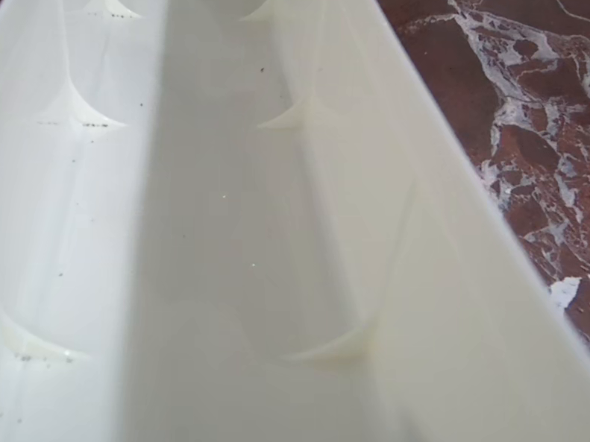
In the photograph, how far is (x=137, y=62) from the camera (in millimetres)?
246

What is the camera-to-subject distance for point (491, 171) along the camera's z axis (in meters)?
0.266

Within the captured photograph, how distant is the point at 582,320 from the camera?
24.3cm

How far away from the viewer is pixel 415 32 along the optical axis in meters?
0.298

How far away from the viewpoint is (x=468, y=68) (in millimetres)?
294

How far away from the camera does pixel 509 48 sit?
30.7cm
